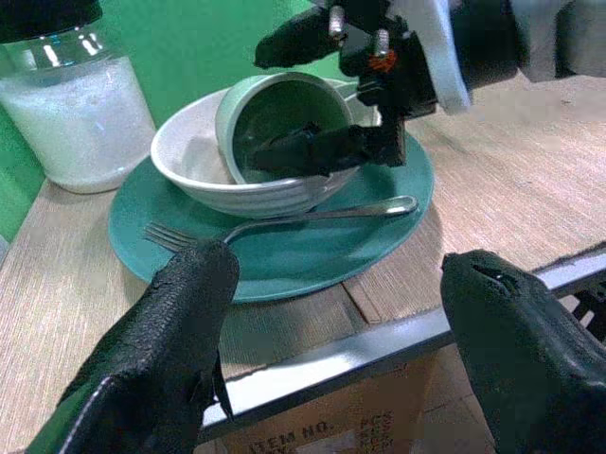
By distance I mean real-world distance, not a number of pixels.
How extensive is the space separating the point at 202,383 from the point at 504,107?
41.8 centimetres

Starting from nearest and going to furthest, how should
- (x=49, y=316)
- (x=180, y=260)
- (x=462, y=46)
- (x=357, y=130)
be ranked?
1. (x=180, y=260)
2. (x=462, y=46)
3. (x=357, y=130)
4. (x=49, y=316)

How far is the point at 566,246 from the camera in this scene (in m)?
0.25

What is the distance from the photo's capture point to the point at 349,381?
20.9 cm

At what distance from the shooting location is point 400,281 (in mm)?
240

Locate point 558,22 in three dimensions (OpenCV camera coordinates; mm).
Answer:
(85, -69, 130)

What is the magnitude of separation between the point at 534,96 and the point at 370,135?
1.051ft

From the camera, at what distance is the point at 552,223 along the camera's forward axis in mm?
265

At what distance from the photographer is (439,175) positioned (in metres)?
0.32

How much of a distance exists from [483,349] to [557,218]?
23.7cm

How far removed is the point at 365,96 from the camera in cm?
17.4

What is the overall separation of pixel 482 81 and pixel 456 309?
0.357 feet

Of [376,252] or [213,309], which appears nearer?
[213,309]

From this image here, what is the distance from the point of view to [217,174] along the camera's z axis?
0.30m

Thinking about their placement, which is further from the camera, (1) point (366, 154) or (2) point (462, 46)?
(1) point (366, 154)

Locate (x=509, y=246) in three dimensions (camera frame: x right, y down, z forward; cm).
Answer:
(13.4, 1.3, 25.3)

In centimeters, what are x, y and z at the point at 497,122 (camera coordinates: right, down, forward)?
(18.6, -10.0, 37.4)

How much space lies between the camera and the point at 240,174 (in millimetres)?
235

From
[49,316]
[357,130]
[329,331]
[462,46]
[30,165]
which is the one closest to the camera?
[462,46]

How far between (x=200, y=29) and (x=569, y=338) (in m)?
0.42

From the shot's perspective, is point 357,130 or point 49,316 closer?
point 357,130

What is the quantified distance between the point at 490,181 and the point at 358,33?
0.630ft

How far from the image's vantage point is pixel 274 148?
21.2 cm
